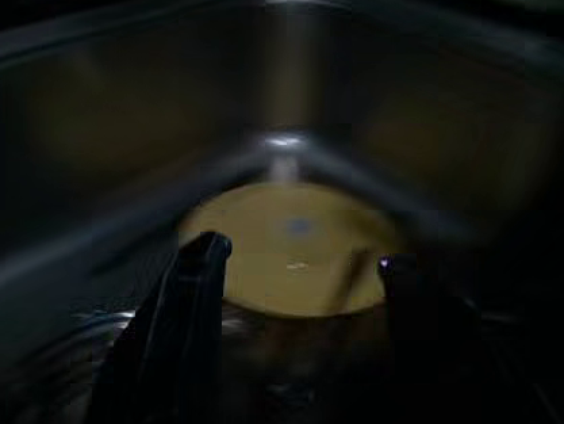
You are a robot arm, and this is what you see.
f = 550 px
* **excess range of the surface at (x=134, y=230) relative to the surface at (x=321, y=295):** 0.069 m.
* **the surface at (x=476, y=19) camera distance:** 0.463 m.
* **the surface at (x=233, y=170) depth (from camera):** 0.590 m.
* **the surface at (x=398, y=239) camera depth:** 0.529 m.
